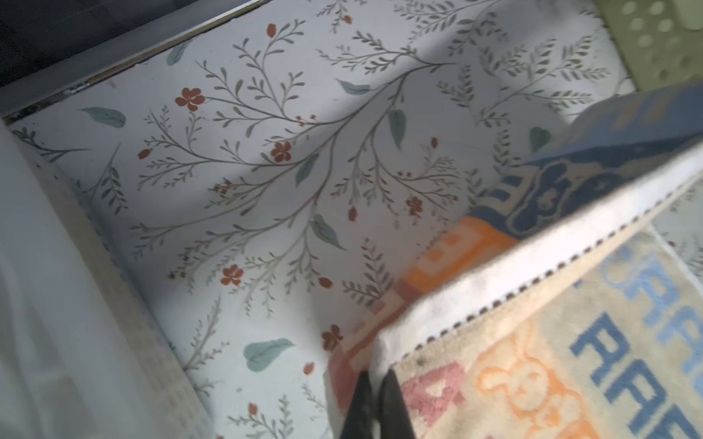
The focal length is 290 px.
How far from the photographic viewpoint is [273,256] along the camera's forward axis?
0.692 ft

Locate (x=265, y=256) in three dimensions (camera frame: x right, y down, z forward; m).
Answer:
(-0.059, 0.024, 0.211)

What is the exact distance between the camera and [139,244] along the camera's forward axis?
0.689 ft

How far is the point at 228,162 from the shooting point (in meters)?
0.220

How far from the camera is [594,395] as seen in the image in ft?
0.647

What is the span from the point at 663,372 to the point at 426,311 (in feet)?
0.818

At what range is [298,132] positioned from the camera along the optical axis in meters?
0.225

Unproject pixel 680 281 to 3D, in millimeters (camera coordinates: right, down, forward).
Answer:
(262, 46, 209)

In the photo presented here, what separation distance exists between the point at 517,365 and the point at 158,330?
24.3 centimetres

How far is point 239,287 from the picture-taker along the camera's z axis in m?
0.207

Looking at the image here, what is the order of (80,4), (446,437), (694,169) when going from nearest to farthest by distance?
(694,169) < (446,437) < (80,4)

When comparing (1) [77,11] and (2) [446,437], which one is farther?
(1) [77,11]

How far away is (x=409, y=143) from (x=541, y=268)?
152 mm

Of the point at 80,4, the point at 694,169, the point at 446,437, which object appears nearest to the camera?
the point at 694,169

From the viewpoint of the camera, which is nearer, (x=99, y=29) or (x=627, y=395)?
(x=627, y=395)

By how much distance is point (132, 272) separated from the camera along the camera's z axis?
207 millimetres

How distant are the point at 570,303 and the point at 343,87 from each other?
23.3 cm

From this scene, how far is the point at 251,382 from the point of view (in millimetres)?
198

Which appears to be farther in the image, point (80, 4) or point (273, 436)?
point (80, 4)

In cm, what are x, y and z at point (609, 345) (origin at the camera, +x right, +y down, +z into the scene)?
(19.4, 8.9, 20.2)

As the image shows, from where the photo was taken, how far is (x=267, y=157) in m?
0.222

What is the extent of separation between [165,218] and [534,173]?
249 millimetres

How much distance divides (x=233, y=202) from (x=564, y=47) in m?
0.303
